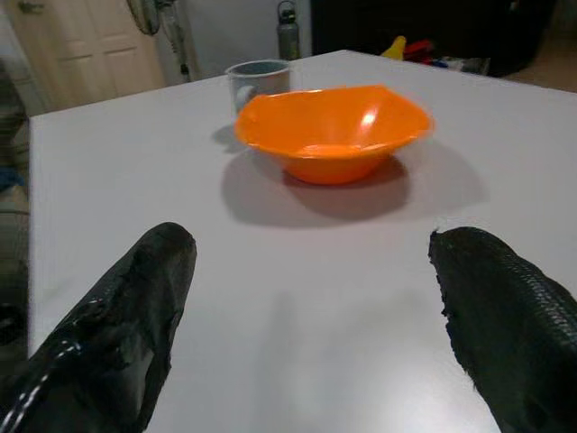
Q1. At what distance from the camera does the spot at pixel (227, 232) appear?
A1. 29.7 centimetres or so.

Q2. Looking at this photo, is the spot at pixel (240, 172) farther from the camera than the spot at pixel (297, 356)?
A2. yes

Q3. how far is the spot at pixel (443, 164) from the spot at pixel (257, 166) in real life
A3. approx 18.8 centimetres

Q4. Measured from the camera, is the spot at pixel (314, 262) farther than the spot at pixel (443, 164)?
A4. no

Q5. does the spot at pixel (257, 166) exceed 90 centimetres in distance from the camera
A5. no

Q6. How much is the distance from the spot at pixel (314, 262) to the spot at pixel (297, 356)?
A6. Best guess: 7.7 centimetres.

